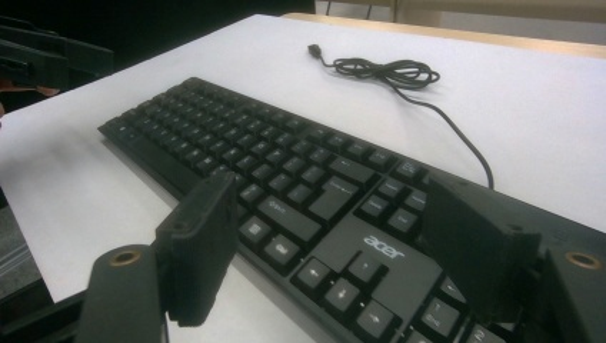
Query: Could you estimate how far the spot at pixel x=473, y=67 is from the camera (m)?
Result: 0.352
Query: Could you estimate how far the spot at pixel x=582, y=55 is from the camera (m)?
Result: 0.361
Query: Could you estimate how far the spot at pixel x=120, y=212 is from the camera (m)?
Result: 0.249
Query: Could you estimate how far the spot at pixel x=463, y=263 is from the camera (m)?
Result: 0.080
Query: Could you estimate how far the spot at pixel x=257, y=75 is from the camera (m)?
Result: 0.415
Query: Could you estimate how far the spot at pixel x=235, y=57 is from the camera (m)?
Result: 0.475
